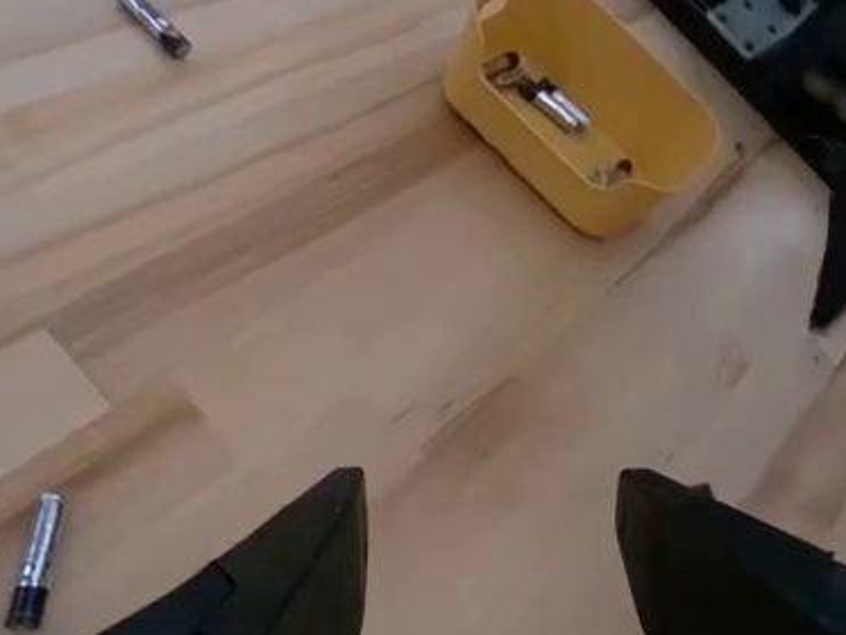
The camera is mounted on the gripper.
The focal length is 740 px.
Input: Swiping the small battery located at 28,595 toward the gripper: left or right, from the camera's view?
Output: right
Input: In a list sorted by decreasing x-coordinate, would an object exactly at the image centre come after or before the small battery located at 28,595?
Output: before
